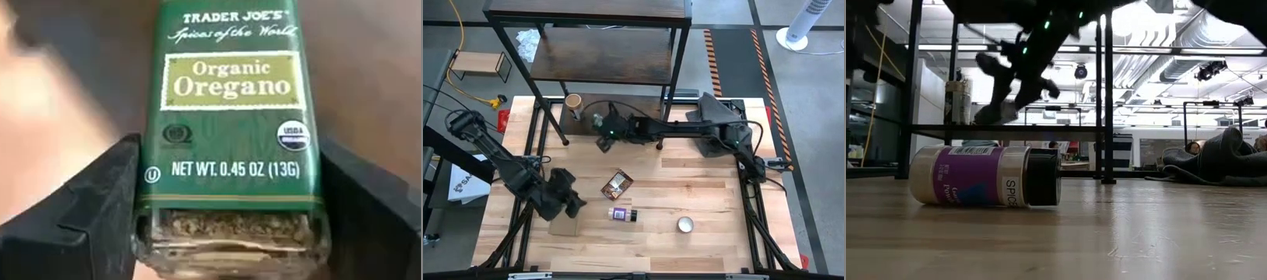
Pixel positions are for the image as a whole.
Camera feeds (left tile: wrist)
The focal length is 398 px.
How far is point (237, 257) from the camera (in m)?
0.08
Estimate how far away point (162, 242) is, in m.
0.08
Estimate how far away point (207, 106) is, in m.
0.10
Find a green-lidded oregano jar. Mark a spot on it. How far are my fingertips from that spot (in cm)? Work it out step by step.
Where the fingertips would meet: at (222, 150), depth ≈ 10.9 cm
Green-lidded oregano jar: at (231, 82), depth ≈ 9.8 cm
Forward = object depth - fingertip depth = 9.8 - 10.9 = -1.1 cm
Right of the fingertips ≈ 0.1 cm
Down from the fingertips ≈ -1.9 cm
Distance = sqrt(forward^2 + right^2 + down^2) = sqrt((-1.1)^2 + 0.1^2 + (-1.9)^2) = 2.2 cm
